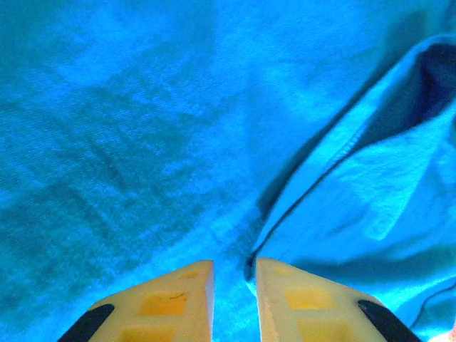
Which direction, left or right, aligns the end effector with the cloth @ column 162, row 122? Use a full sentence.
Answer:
The side of the gripper that the cloth @ column 162, row 122 is on is the left.
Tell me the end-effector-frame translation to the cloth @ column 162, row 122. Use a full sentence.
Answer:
Measured from the fingertips in the gripper frame, the cloth @ column 162, row 122 lies 26 mm left, 45 mm up and 25 mm forward.
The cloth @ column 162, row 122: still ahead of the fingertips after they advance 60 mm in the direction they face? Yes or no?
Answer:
No.
